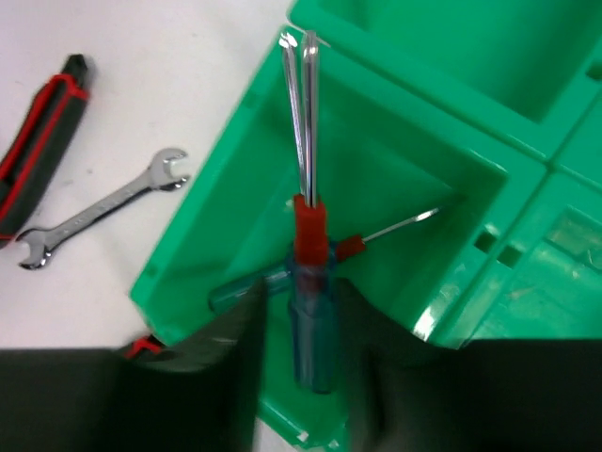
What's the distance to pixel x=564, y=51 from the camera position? 18 cm
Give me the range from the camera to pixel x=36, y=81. 27 cm
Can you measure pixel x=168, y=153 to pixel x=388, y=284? 17 cm
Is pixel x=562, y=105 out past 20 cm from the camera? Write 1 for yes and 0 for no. 0
